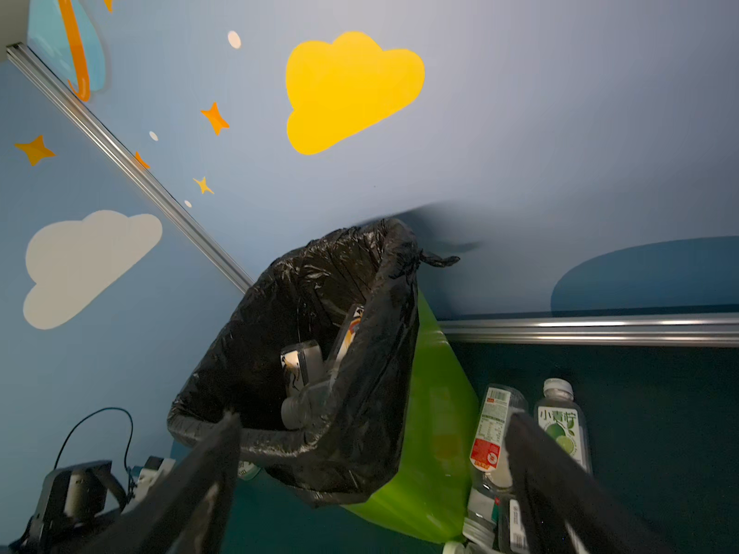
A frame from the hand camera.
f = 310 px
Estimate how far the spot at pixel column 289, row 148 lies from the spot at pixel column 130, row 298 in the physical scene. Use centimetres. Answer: Looks like 53.9 cm.
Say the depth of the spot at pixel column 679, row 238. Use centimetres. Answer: The camera is 40.2 cm from the spot at pixel column 679, row 238.
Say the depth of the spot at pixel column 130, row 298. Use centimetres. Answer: About 73.4 cm.
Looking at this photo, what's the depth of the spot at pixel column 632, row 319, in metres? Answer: Estimated at 0.466 m.
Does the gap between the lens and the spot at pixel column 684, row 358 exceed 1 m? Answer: No
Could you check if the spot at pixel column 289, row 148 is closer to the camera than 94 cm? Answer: Yes
